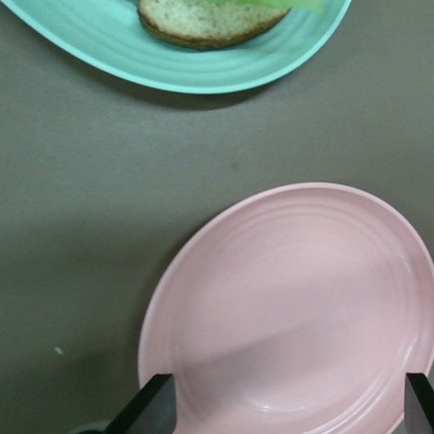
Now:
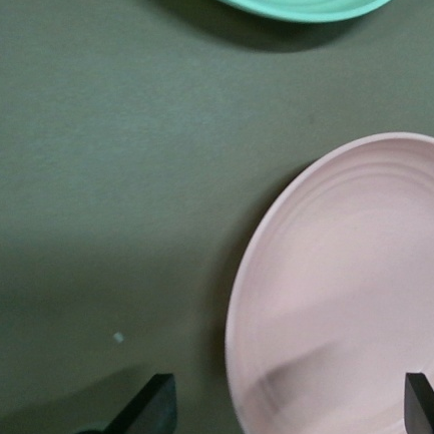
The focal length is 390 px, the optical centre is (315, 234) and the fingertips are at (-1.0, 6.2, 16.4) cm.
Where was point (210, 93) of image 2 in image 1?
[137, 149]
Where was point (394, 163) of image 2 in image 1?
[316, 205]
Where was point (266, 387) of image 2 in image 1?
[184, 386]
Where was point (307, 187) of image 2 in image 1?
[227, 226]
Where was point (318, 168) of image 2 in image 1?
[238, 210]
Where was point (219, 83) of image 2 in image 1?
[145, 140]
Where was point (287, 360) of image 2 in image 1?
[204, 365]
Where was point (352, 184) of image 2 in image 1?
[272, 224]
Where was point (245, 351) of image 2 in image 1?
[160, 358]
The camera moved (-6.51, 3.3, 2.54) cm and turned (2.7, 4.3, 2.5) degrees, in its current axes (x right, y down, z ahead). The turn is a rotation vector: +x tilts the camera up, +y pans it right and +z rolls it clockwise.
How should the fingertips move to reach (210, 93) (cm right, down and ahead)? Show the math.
Match in image 1: (137, 149)
Lens distortion: small
With the camera's turn undone = (137, 149) rotated by (-2.7, -4.3, -2.5) degrees = (99, 174)
Shift in x = 99 - 210 = -111 px
Pixels from centre = 99 - 315 = -216 px
Depth = (focal length * move right - pixels from centre * move ahead) / shift = (390 * (-6.51) - (-216) * 2.54) / (-111) = (-2538.9 - (-548.64)) / (-111) = -1990.26 / (-111) = 17.9 cm
Right of the camera = (x - centre x) * depth / focal length = (210 - 315) * 17.9 / 390 = -4.8 cm
Down from the camera = (y - centre y) * depth / focal length = (93 - 234) * 17.9 / 390 = -6.5 cm
From the fingertips = (right, down, depth) - fingertips = (-4.8, -6.5, 17.9) - (-1.0, 6.2, 16.4) = (-3.8, -12.7, 1.5) cm
If I closed now, would that point be between the fingertips? no
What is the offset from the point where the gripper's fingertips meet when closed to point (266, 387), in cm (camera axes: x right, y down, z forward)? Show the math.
Match in image 1: (184, 386)
Lens distortion: small
With the camera's turn undone = (184, 386) rotated by (-2.7, -4.3, -2.5) degrees = (155, 419)
Shift in x = 155 - 266 = -111 px
Pixels from centre = 155 - 315 = -160 px
Depth = (focal length * move right - pixels from centre * move ahead) / shift = (390 * (-6.51) - (-160) * 2.54) / (-111) = (-2538.9 - (-406.4)) / (-111) = -2132.5 / (-111) = 19.2 cm
Right of the camera = (x - centre x) * depth / focal length = (266 - 315) * 19.2 / 390 = -2.4 cm
Down from the camera = (y - centre y) * depth / focal length = (387 - 234) * 19.2 / 390 = 7.5 cm
From the fingertips = (right, down, depth) - fingertips = (-2.4, 7.5, 19.2) - (-1.0, 6.2, 16.4) = (-1.4, 1.3, 2.8) cm
If I closed now, would that point be between the fingertips? no
